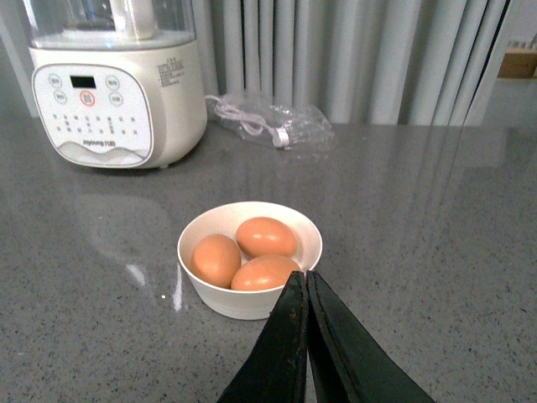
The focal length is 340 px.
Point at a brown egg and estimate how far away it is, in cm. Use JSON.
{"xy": [265, 272], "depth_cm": 24.8}
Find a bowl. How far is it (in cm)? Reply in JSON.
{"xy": [248, 306], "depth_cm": 23.9}
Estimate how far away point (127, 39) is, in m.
0.401
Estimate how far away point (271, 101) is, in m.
0.645
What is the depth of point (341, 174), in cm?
48.8
